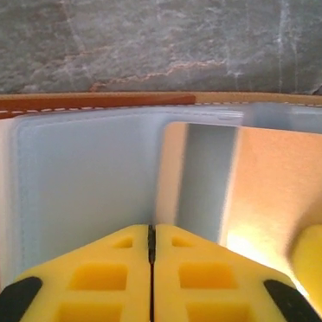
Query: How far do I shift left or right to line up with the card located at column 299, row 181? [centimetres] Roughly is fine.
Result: right by 4 centimetres
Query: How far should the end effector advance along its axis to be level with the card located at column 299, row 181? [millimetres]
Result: 5 millimetres
